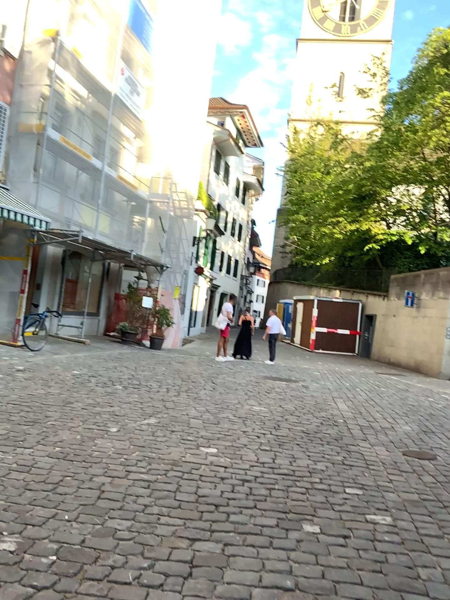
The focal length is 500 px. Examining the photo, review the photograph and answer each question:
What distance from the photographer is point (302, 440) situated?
194 inches

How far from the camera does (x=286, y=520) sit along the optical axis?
9.43 ft

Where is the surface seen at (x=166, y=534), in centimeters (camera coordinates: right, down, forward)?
(-30, 126, 260)

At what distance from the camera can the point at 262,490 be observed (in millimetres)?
3369

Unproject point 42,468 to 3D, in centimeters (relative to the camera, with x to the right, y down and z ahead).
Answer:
(-126, 121, 345)

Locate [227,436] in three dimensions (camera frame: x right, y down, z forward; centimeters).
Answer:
(3, 135, 474)

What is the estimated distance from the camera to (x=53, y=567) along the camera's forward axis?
2.22 meters

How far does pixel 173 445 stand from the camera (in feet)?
13.8

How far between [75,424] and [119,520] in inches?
73.4

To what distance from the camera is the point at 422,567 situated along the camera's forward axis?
251 centimetres

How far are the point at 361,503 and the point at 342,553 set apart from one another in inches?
29.4

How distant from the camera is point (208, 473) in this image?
3619 mm

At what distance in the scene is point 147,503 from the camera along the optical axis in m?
2.98

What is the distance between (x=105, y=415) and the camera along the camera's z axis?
4801mm
